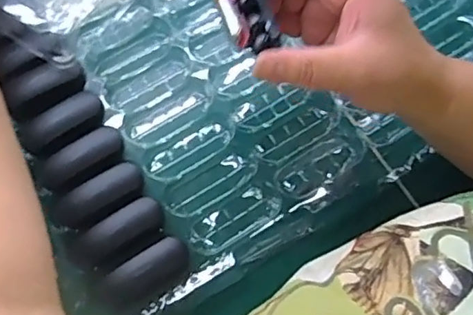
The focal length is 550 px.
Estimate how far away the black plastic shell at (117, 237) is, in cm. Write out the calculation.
Opposite edges: (78, 262), (163, 210)
Real size: about 7.3 cm
Size in pixels = sqrt((163 - 78)^2 + (262 - 210)^2) = 100 px
Distance from the camera = focal length * real size / size in pixels = 550 * 7.3 / 100 = 40.1 cm
